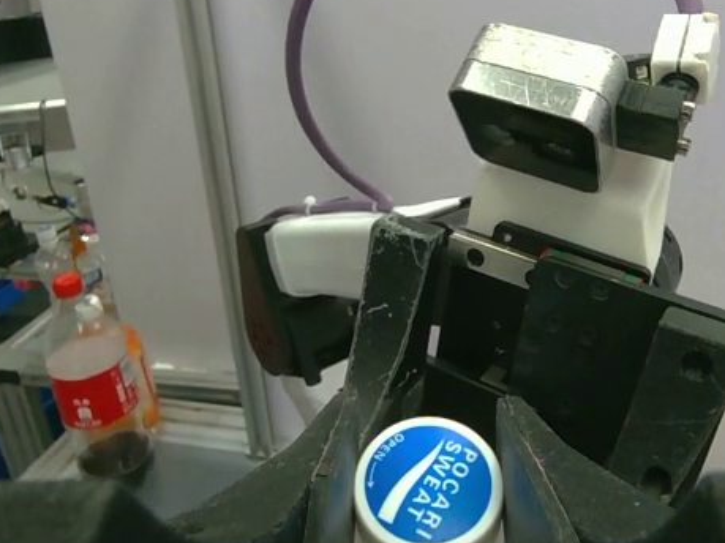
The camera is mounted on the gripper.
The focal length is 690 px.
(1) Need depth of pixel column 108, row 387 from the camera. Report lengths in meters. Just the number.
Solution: 0.844
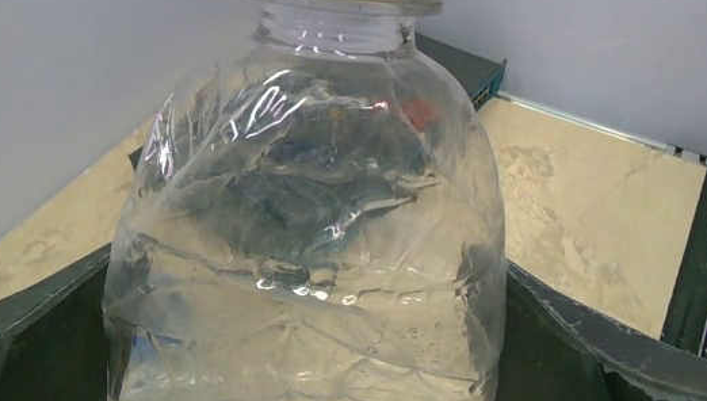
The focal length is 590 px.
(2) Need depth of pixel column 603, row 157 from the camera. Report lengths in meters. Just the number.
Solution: 0.766
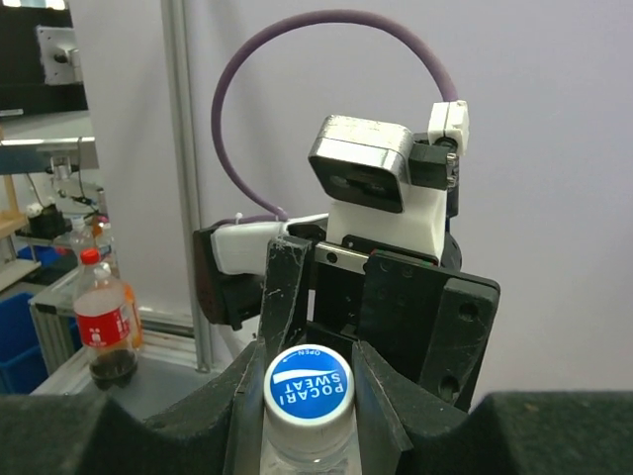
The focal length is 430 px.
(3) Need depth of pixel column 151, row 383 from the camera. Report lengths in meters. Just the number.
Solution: 0.870
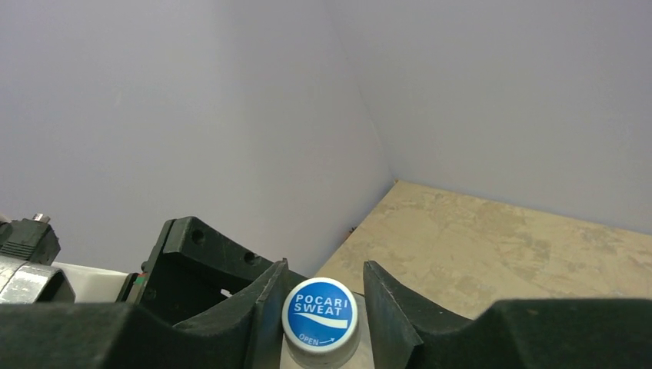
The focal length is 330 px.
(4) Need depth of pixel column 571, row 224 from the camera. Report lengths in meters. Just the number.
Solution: 0.666
